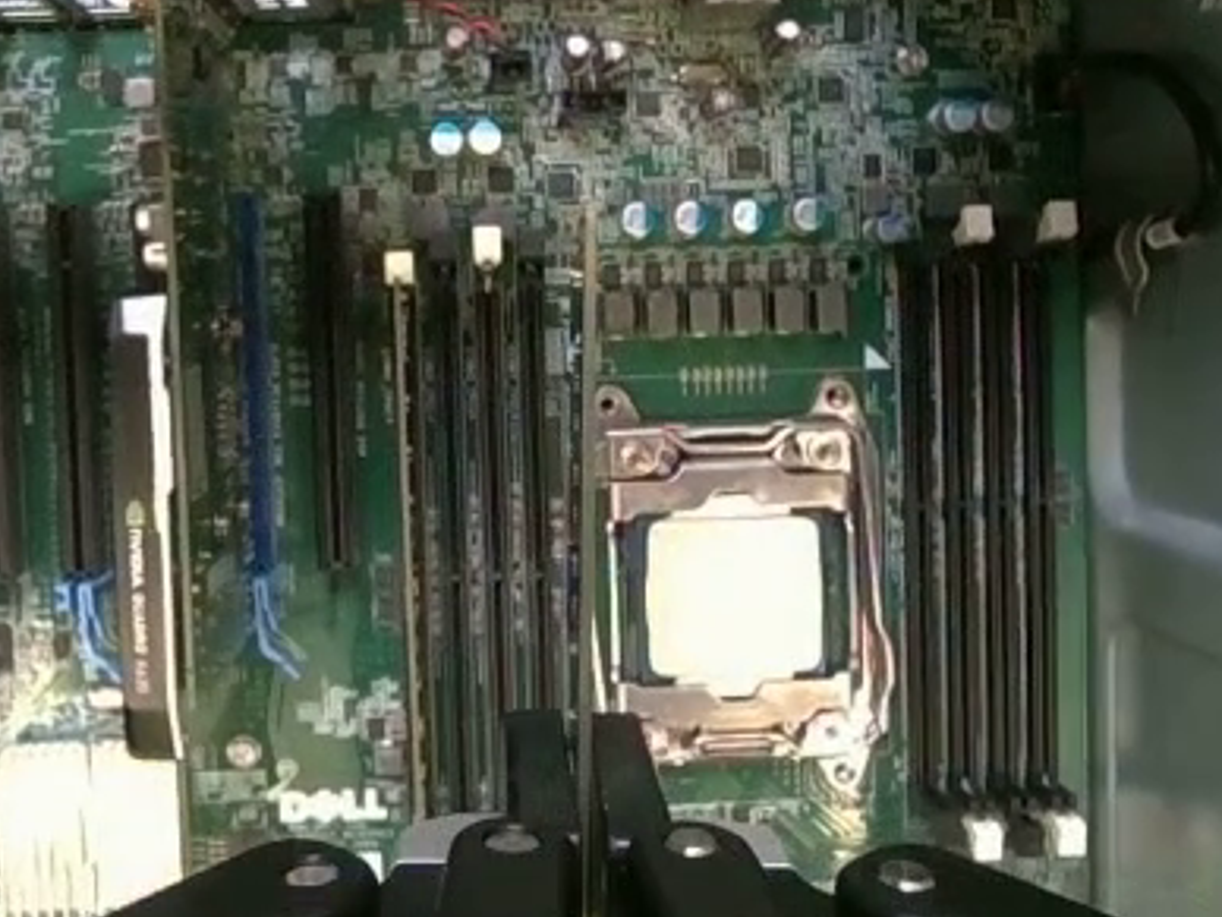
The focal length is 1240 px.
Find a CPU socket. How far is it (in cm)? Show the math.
Location: (751, 647)
Edge pixels: (742, 426), (750, 753)
Apparent size = sqrt((750 - 742)^2 + (753 - 426)^2) = 327 px
True size ≈ 8.0 cm
Distance = focal length * true size / apparent size = 1240 * 8.0 / 327 = 30.3 cm
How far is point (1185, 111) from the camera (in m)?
0.256
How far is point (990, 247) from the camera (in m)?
0.296
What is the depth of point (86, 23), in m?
0.297
